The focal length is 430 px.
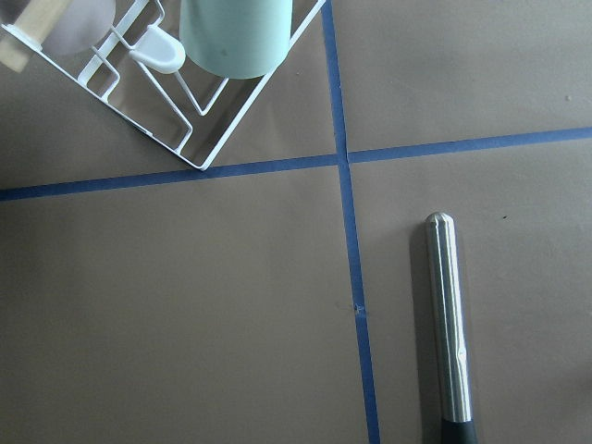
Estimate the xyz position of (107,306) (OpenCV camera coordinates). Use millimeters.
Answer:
(-162, 71, 370)

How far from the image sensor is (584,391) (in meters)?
0.375

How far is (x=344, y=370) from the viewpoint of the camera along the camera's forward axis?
0.372 m

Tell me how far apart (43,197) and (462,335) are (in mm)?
374

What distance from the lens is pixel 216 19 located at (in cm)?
24.9

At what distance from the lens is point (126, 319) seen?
370mm

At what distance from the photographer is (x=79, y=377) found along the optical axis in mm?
368

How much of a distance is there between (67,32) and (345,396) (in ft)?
1.133

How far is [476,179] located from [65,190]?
0.358 m

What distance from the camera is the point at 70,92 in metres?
0.373

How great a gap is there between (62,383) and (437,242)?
341mm

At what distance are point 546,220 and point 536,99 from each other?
0.108 meters

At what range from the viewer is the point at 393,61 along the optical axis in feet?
1.242

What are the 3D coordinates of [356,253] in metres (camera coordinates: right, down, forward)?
(0.052, 0.026, 0.374)

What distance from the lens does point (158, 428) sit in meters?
0.369

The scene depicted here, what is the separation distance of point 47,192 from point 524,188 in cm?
41.6

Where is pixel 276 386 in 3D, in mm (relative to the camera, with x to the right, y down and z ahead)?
(-18, 139, 371)

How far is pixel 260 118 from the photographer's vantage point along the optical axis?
376 millimetres
